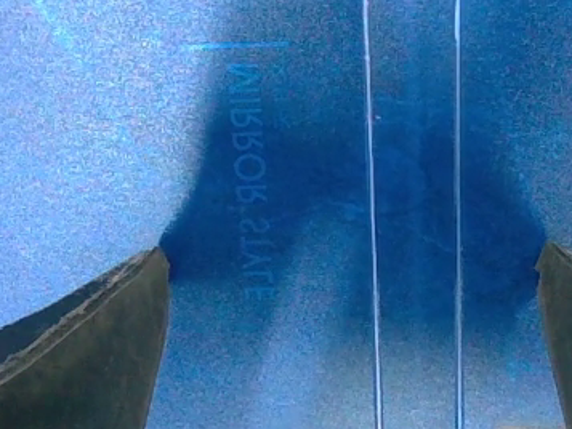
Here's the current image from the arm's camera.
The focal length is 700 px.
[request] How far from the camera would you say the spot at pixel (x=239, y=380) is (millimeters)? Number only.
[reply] 158
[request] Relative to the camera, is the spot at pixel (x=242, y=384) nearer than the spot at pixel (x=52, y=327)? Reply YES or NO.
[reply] NO
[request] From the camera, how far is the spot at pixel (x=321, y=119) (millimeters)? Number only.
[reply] 140
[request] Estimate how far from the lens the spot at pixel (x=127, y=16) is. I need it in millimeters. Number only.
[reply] 140
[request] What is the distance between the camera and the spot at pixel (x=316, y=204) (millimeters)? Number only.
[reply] 145
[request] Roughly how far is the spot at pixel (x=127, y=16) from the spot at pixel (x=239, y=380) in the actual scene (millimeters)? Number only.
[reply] 81
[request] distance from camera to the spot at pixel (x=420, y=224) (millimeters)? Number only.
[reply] 143
